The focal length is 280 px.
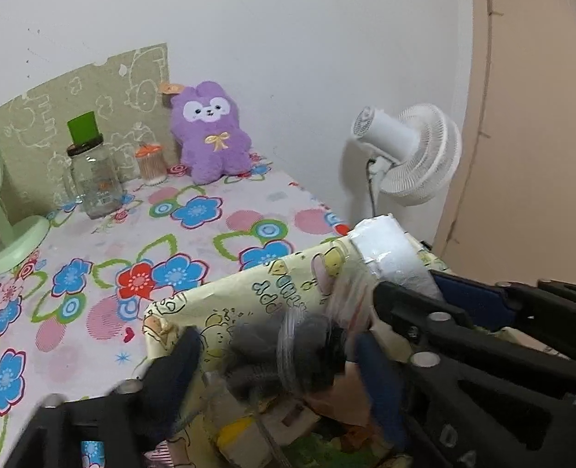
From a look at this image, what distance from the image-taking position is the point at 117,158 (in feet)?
1.70

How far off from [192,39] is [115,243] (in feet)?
1.43

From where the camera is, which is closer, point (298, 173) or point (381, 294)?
point (381, 294)

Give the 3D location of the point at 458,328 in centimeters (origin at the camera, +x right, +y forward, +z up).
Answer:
(5.2, 7.0, -2.7)

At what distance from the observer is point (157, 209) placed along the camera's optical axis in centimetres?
43.9

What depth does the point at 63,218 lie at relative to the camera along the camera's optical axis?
446 mm

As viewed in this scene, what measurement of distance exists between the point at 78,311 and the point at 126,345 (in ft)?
0.32

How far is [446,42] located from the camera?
726mm

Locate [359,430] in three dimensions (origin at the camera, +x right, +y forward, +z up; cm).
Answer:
(4.7, 14.5, -12.4)

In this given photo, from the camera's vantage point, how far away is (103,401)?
60 millimetres

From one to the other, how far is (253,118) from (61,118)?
43.8 cm

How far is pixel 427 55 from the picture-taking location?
733mm

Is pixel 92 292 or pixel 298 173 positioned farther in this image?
pixel 298 173

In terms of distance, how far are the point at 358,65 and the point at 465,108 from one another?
558 mm

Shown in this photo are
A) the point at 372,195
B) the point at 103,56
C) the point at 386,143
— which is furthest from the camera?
the point at 372,195

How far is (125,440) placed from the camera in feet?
0.15

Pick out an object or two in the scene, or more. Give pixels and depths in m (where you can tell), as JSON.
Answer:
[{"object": "grey fluffy ball", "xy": [296, 350]}, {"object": "purple plush animal", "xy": [212, 133], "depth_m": 0.479}, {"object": "yellow cartoon-print fabric box", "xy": [227, 288], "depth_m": 0.166}, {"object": "small swab holder", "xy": [149, 166], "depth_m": 0.493}, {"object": "glass jar", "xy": [94, 175]}]

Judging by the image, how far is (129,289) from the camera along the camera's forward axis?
0.959ft
